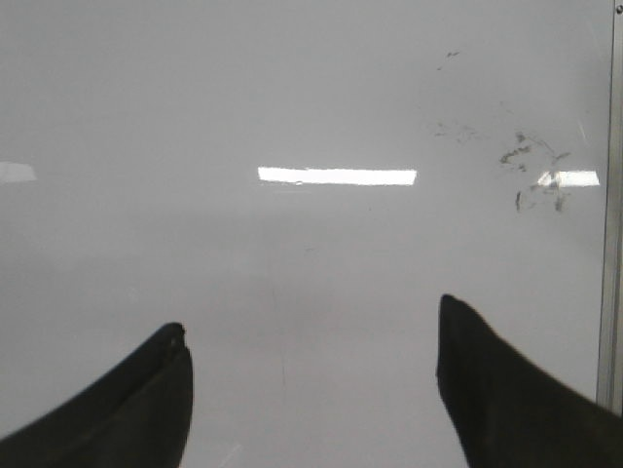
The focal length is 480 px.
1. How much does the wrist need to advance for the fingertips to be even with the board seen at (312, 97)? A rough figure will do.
0.26 m
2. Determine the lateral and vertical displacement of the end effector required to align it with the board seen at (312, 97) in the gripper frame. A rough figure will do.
left by 0.00 m; up by 0.03 m
